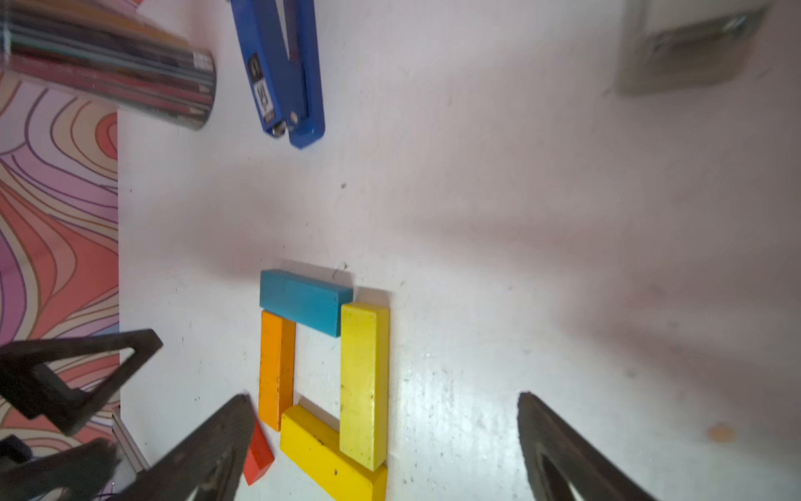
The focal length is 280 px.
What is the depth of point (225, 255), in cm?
30.5
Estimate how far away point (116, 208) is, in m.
0.59
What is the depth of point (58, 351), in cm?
18.5
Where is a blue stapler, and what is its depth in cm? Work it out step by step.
Location: (285, 79)
Edge pixels: (248, 75), (319, 69)
Span in the image = √((319 − 248)² + (75 − 69)²) = 71 px
Real span ≈ 5.0 cm
Depth = focal length × real span / span in the image = 280 × 5.0 / 71 = 19.7 cm
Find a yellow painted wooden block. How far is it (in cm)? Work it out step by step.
Location: (365, 319)
Edge pixels: (340, 386), (387, 386)
Span in the image = 387 − 340 = 47 px
Real span ≈ 3.1 cm
Depth = focal length × real span / span in the image = 280 × 3.1 / 47 = 18.5 cm
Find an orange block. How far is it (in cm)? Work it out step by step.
Location: (276, 371)
Edge pixels: (274, 429), (279, 317)
Span in the image = √((279 − 274)² + (429 − 317)²) = 112 px
Real span ≈ 8.6 cm
Depth = focal length × real span / span in the image = 280 × 8.6 / 112 = 21.5 cm
